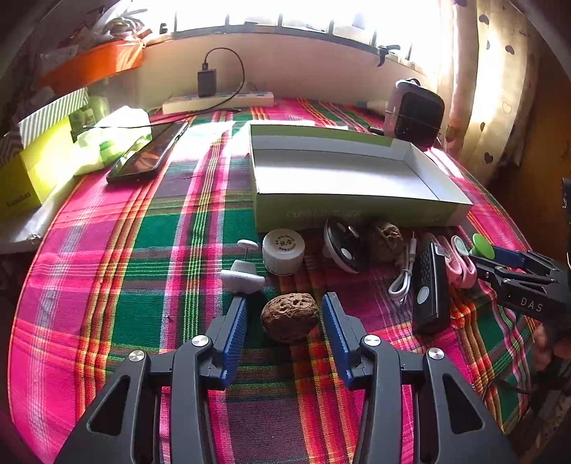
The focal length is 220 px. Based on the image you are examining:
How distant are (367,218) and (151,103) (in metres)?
0.63

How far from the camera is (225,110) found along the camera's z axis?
38.5 centimetres

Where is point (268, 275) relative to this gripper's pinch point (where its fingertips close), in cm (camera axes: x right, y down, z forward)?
(-1.1, -1.3, 1.4)

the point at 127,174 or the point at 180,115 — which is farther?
the point at 180,115

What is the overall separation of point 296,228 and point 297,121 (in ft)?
0.92

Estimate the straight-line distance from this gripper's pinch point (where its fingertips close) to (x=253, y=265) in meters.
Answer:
0.03

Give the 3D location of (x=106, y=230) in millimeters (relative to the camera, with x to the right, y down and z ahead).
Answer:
(-163, -11, 152)

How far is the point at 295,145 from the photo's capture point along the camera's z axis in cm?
26.0

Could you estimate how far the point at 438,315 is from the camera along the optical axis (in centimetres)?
10.4

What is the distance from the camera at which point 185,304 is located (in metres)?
0.12

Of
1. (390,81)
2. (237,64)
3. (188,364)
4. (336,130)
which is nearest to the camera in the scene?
(188,364)

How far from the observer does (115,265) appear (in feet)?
0.43

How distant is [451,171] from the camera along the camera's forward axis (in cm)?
33.6

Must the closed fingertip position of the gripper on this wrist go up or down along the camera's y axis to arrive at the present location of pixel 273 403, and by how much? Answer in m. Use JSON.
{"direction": "down", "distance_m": 0.048}

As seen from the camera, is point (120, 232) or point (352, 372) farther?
point (120, 232)

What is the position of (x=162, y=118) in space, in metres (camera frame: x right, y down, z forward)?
(-0.259, -0.261, 0.358)

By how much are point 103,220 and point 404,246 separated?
274 millimetres

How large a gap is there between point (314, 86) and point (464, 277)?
60.0cm

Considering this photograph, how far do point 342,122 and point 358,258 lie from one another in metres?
0.37

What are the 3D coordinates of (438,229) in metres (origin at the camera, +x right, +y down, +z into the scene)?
(0.167, -0.014, 0.198)

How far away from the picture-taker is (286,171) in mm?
227

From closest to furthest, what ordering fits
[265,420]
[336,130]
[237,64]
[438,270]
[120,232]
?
[265,420], [438,270], [120,232], [336,130], [237,64]

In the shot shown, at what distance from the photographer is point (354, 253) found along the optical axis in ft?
0.47

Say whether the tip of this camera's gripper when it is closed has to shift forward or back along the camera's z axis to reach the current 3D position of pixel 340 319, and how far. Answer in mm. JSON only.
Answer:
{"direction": "back", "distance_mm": 38}

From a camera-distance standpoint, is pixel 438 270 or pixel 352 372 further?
pixel 438 270

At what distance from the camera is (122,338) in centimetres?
9.9

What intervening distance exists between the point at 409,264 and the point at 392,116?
12.53 inches
